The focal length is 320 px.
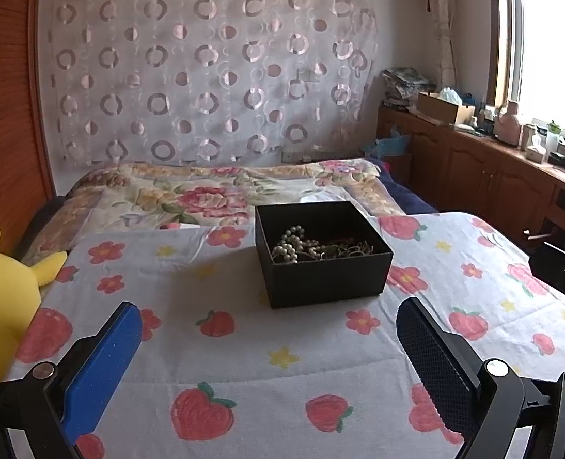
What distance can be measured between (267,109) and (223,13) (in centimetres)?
72.9

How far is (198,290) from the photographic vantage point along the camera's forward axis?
1.102 ft

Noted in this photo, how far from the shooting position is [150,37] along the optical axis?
1.60 m

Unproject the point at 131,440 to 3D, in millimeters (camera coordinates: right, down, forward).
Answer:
(-108, 157, 176)

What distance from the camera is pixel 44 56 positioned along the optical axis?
142.0 centimetres

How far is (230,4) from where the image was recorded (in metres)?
1.63

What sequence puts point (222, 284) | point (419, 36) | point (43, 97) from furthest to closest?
1. point (419, 36)
2. point (43, 97)
3. point (222, 284)

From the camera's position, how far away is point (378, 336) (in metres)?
0.28

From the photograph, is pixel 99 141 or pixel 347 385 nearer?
pixel 347 385

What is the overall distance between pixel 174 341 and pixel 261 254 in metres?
0.14

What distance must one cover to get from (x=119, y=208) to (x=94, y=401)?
107.8 centimetres

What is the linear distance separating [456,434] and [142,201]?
1.15 m

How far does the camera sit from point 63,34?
1.39m

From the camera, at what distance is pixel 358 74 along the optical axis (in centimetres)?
202.9

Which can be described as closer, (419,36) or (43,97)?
(43,97)

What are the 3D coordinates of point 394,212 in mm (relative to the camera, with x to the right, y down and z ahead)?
(416, -60, 1133)

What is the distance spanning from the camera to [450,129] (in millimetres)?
1564
